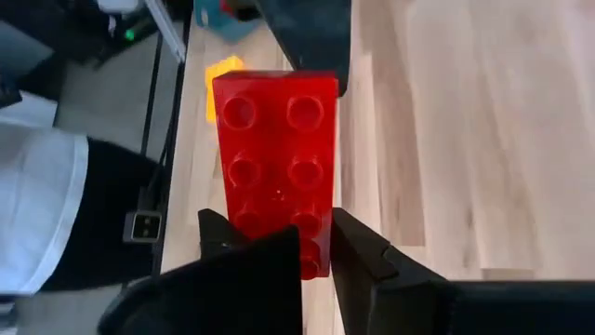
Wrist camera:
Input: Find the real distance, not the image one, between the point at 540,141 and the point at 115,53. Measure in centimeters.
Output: 337.2
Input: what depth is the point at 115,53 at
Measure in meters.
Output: 2.794
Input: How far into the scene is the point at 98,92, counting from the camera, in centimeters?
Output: 279.7
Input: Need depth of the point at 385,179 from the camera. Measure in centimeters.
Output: 32.5
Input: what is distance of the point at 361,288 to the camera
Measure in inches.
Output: 2.7
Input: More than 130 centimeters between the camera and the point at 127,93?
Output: Yes
